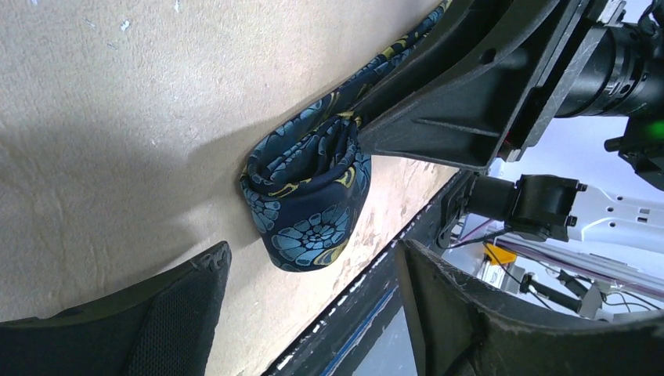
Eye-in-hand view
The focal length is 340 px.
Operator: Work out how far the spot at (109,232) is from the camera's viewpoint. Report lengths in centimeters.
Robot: Around 12.1 centimeters.
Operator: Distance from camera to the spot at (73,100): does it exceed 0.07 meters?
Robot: Yep
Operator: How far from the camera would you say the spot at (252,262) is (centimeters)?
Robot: That's 18.9 centimeters.
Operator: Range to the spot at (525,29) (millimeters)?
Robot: Roughly 148 millimeters.
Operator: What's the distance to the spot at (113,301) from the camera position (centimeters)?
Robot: Close to 8.2 centimeters.
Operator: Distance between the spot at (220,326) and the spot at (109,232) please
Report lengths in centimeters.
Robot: Estimated: 8.6 centimeters.
